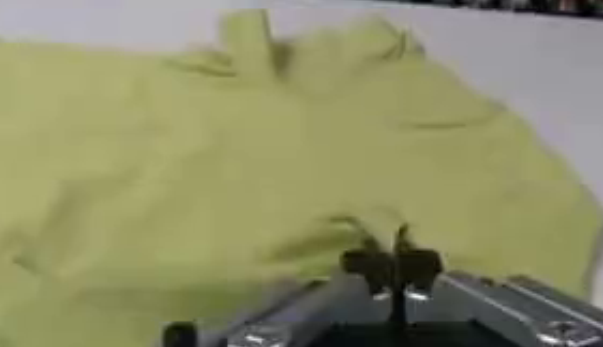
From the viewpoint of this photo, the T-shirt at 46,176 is 35.8 cm away.
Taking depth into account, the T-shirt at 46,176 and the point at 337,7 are 27.9 cm apart.
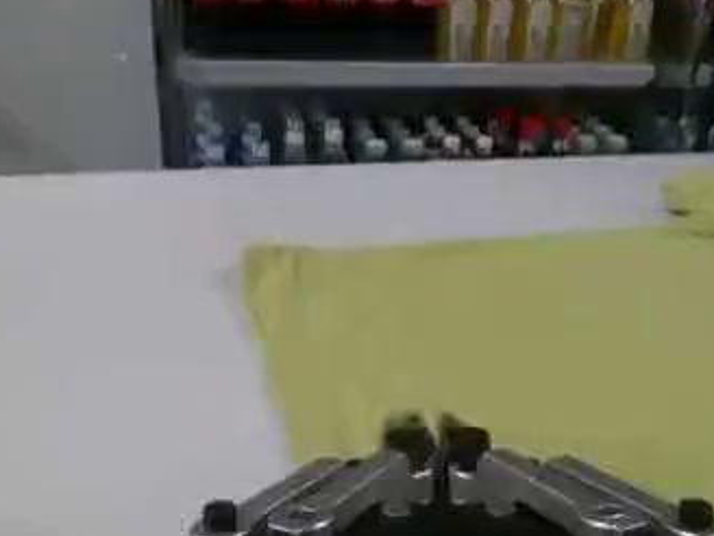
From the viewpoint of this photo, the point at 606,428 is 28.2 cm away.
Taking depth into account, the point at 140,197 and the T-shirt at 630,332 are 31.7 cm apart.
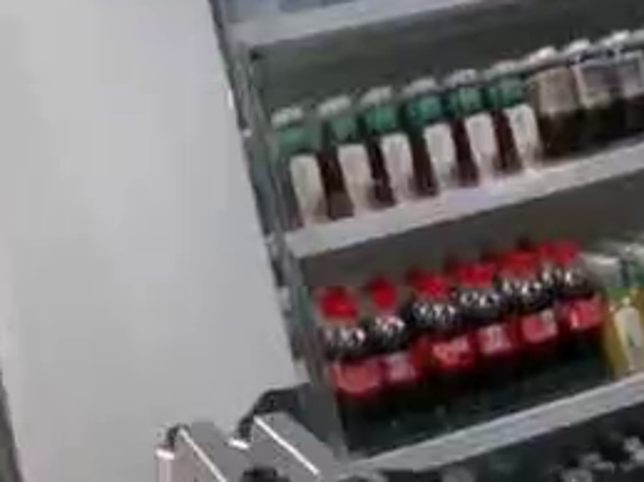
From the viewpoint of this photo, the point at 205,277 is 181.7 cm away.
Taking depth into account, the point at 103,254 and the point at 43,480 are 47.3 cm apart.
